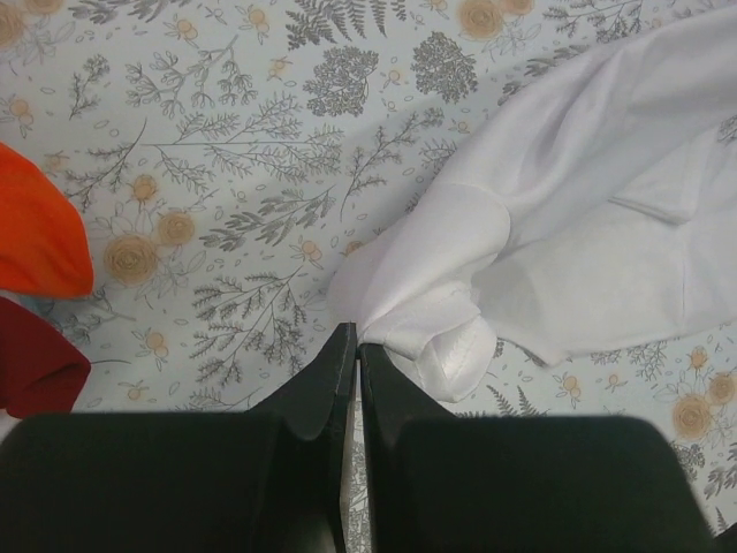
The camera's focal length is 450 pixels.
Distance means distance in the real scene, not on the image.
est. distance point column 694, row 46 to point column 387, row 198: 26.2 cm.
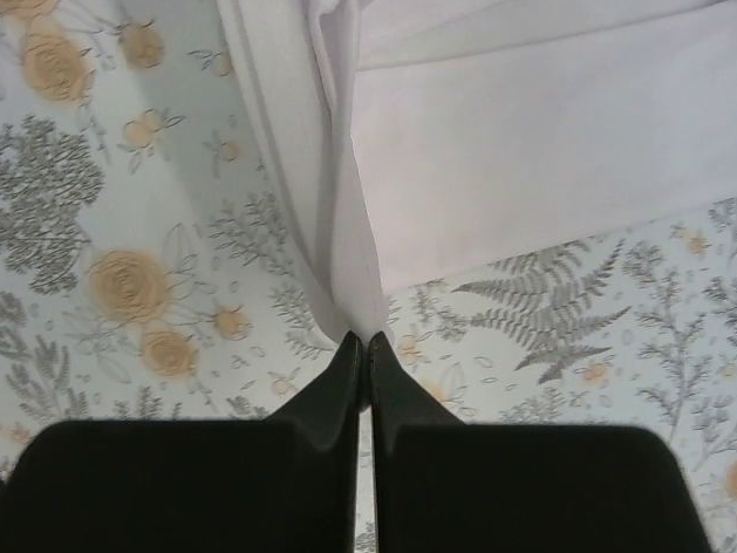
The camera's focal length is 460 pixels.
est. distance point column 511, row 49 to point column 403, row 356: 17.1 cm.
